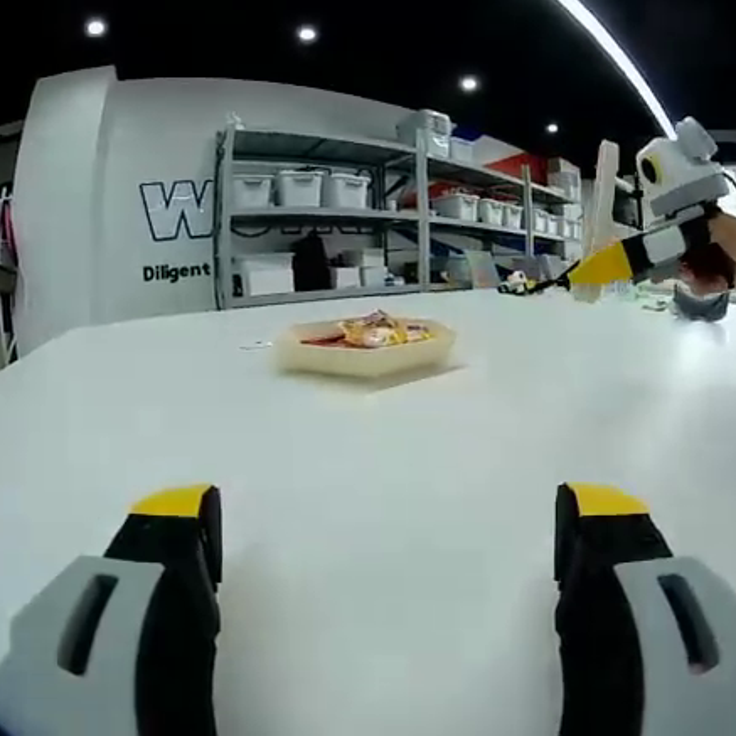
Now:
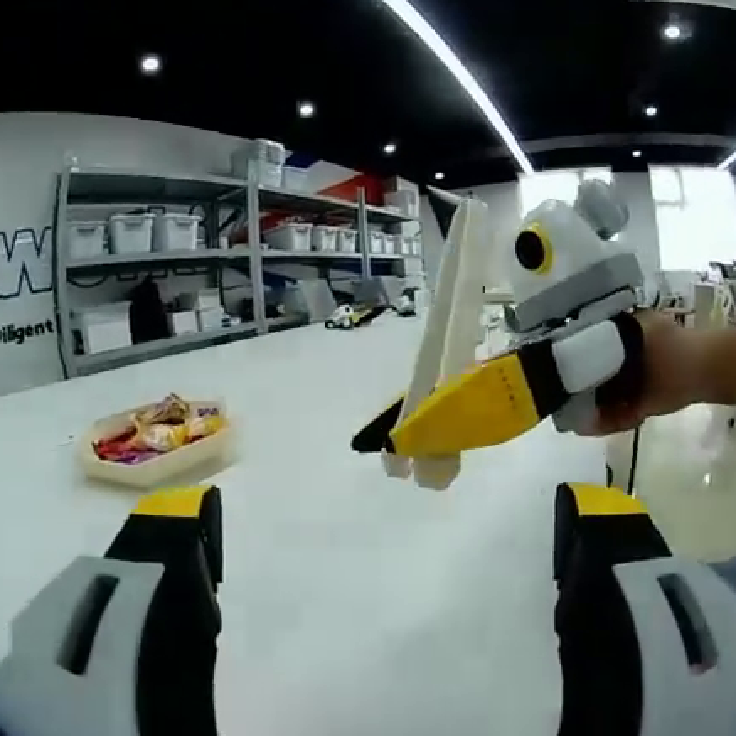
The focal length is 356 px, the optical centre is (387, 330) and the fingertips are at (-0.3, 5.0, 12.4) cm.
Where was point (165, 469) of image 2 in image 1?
[390, 363]
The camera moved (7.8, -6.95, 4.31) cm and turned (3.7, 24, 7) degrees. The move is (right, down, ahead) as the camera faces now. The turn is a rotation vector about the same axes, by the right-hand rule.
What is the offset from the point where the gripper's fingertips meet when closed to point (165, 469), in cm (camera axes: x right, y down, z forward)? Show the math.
Same point in image 1: (390, 363)
Lens distortion: too large to triangulate
Depth ≈ 26.3 cm
Right of the camera ≈ -20.5 cm
Down from the camera ≈ 12.8 cm
From the fingertips = (right, down, depth) − fingertips = (-20.5, 12.8, 26.3) − (-0.3, 5.0, 12.4) = (-20.2, 7.8, 13.9) cm
If I closed now, would that point be between the fingertips? no
